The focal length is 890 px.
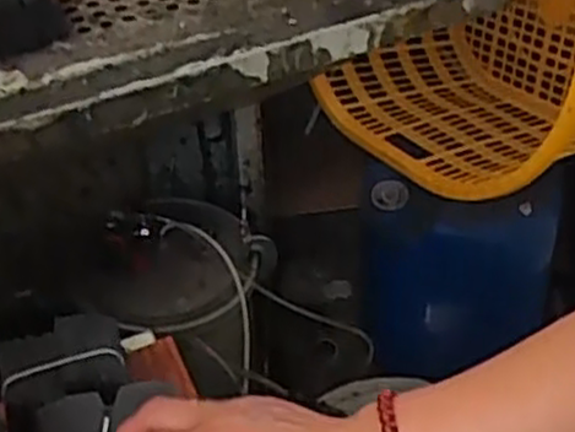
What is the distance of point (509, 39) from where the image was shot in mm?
1415

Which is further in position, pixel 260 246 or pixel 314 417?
pixel 260 246

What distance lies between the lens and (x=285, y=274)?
1.711 m

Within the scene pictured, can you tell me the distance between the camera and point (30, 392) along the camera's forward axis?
631 millimetres

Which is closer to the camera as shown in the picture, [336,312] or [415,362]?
[415,362]

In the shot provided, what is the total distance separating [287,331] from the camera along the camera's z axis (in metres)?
1.494

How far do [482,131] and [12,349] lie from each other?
0.908 m

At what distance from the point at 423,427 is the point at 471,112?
105.3 centimetres

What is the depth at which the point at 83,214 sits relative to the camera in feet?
4.754

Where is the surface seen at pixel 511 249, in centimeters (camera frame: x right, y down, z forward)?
(32.5, 4.9, 128.5)

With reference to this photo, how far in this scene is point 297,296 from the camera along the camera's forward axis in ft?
5.672

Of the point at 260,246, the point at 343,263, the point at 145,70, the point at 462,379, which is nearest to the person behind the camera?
the point at 462,379

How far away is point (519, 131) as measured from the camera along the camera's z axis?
4.507 ft

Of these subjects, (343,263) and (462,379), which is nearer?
(462,379)

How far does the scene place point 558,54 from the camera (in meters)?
1.381

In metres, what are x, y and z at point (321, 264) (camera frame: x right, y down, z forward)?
(0.066, 0.093, 1.716)

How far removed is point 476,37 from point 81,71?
33.43 inches

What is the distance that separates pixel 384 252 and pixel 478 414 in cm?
87.2

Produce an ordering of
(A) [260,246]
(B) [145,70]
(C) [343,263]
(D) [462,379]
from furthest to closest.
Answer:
1. (C) [343,263]
2. (A) [260,246]
3. (B) [145,70]
4. (D) [462,379]

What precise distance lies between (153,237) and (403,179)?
0.365 m

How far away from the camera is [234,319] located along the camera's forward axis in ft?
4.004

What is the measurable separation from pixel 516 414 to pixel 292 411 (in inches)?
4.87

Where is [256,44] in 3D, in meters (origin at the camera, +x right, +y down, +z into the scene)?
(-0.029, -0.162, 0.842)
